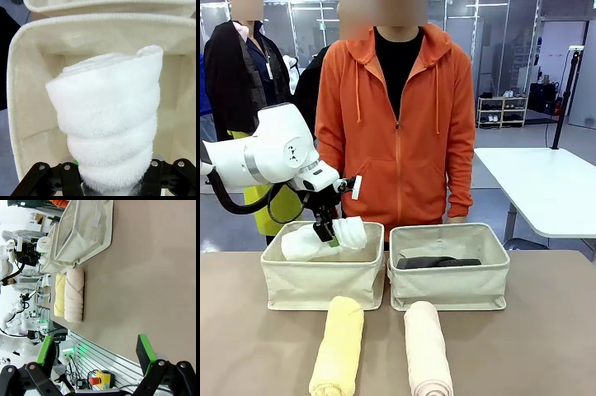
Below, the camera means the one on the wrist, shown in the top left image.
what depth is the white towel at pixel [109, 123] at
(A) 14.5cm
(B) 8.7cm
(B)

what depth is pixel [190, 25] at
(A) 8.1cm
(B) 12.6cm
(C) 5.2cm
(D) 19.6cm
(B)

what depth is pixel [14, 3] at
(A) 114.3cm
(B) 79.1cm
(A)

